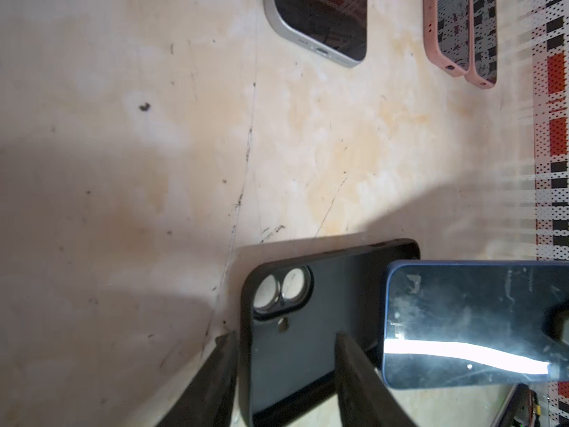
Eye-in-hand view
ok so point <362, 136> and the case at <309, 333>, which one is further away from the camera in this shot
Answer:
point <362, 136>
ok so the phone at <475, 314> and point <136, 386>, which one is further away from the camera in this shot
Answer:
the phone at <475, 314>
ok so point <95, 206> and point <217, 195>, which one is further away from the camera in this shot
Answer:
point <217, 195>
